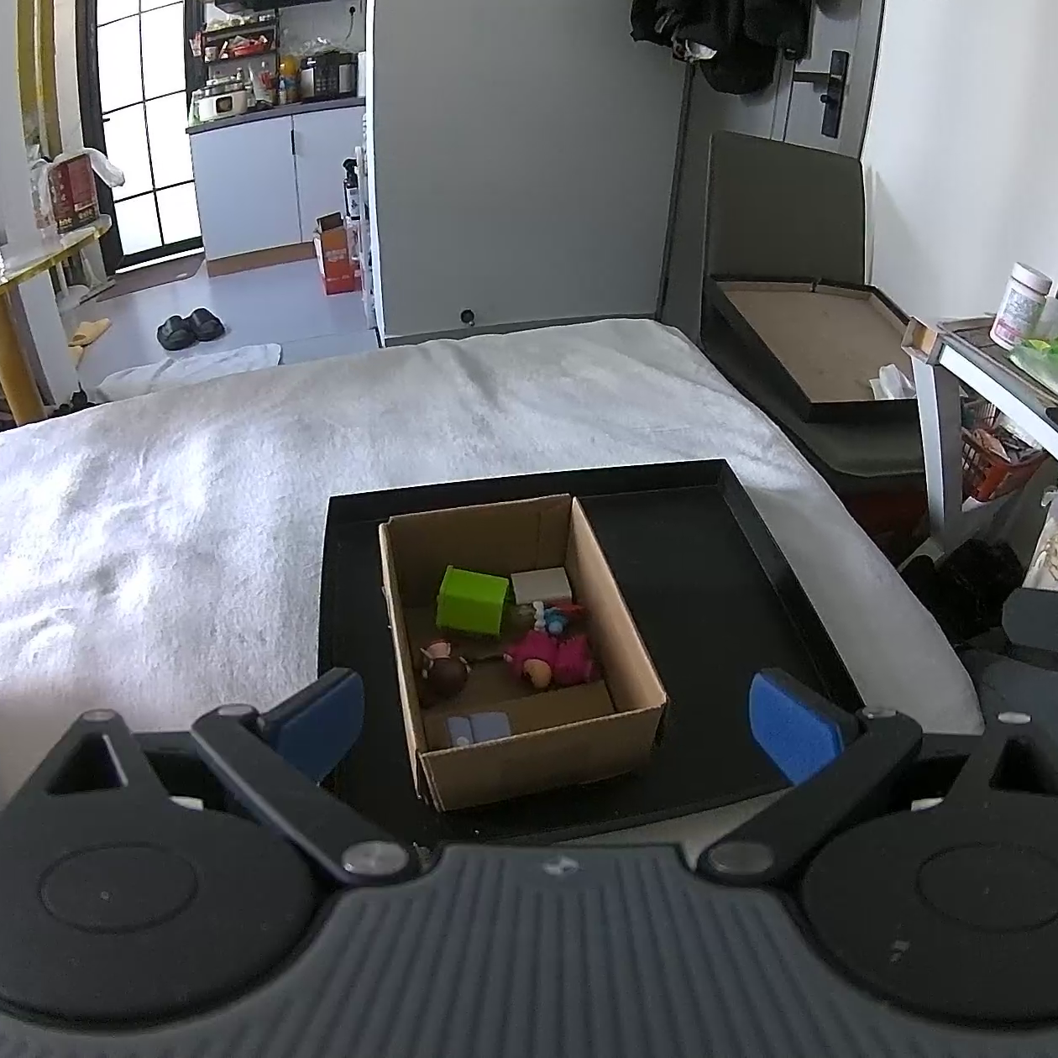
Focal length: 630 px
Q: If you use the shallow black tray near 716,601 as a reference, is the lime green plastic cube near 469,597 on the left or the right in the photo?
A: left
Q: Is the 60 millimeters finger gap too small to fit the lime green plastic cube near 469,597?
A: no
